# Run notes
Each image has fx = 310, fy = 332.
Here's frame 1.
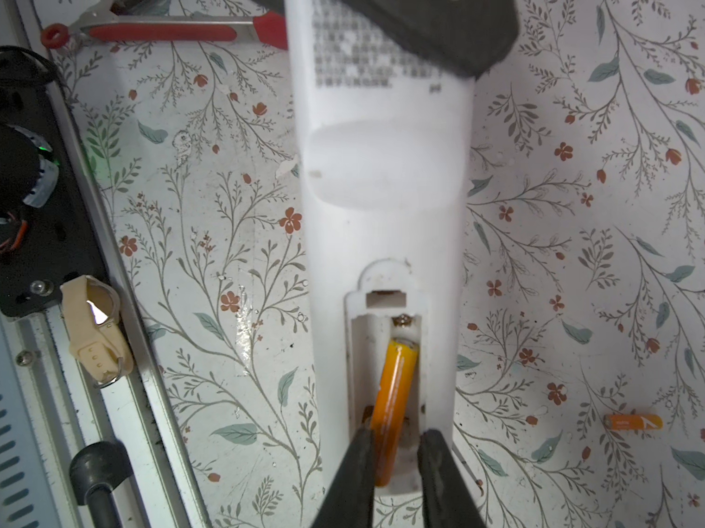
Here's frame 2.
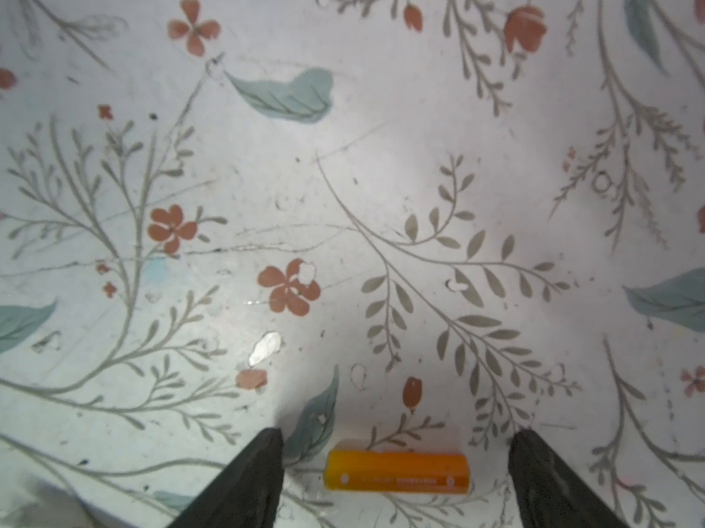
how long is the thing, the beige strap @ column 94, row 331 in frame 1 It's 0.077m long.
